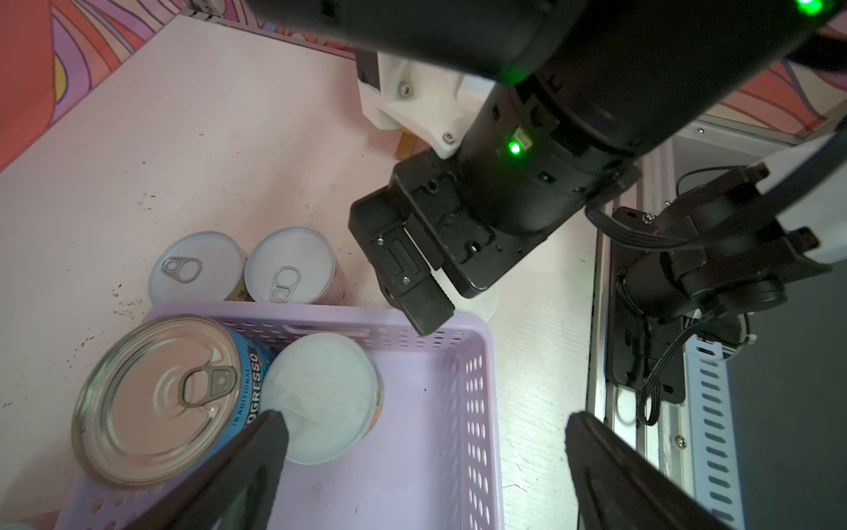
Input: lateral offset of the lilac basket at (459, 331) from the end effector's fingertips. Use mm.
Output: right by 27 millimeters
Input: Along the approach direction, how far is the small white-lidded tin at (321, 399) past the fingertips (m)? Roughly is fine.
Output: roughly 0.07 meters
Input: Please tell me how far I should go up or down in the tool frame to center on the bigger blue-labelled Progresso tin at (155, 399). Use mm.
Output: down by 54 millimeters
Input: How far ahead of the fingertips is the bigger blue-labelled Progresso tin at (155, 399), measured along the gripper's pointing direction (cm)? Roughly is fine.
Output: roughly 5 centimeters
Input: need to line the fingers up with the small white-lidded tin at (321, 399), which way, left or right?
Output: left
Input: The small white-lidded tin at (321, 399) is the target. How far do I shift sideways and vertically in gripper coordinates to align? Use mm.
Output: left by 67 millimeters, down by 73 millimeters
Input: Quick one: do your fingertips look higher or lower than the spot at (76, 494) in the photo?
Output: higher
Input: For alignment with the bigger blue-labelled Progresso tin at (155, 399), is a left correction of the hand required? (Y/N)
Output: Y
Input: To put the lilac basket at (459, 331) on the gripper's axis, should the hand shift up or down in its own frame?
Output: down
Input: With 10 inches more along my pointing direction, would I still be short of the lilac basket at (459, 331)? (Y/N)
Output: N
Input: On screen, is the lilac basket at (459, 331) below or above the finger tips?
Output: above
